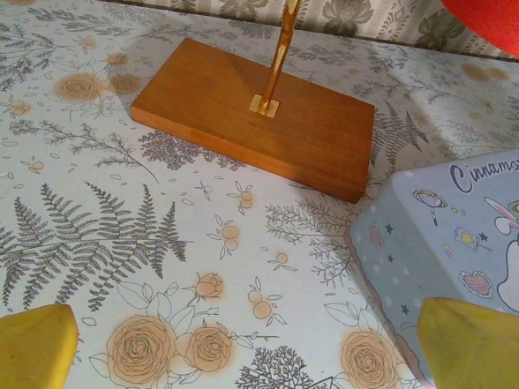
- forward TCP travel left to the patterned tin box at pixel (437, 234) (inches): 4.0
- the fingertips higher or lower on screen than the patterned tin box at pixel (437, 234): lower
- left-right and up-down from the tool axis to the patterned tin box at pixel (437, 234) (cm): right by 11.4, down by 3.8
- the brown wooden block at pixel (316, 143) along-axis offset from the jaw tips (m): 0.227
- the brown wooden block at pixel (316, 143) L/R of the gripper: right
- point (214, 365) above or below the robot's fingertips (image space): below
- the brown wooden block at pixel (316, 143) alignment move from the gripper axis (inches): right by 2.6, down by 0.9
